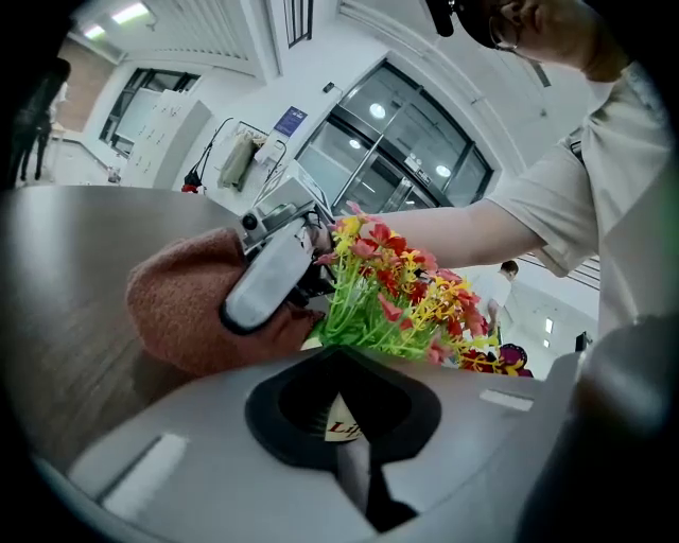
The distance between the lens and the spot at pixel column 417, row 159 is 2325 millimetres.
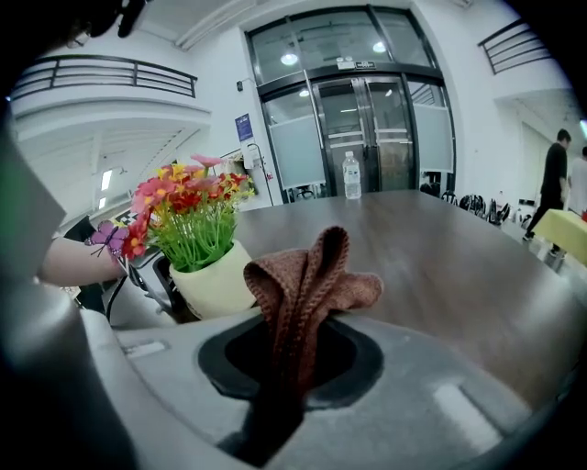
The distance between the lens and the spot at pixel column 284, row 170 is 2494 millimetres.
